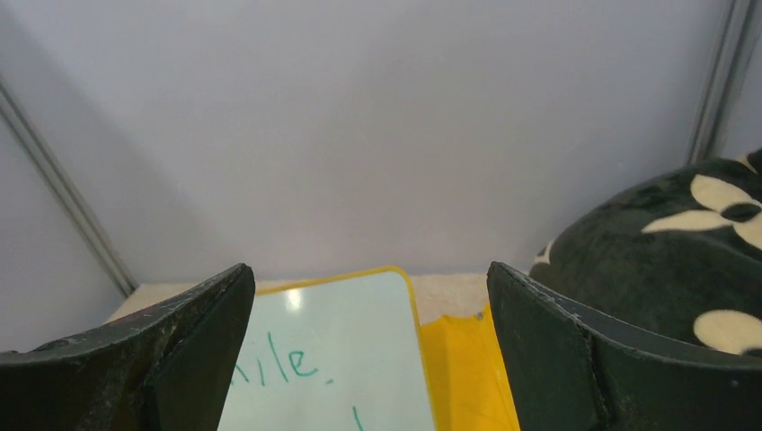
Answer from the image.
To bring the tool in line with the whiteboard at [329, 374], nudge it left.
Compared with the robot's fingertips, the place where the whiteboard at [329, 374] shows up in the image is lower.
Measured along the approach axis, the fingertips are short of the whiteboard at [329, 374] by 7.0 centimetres.
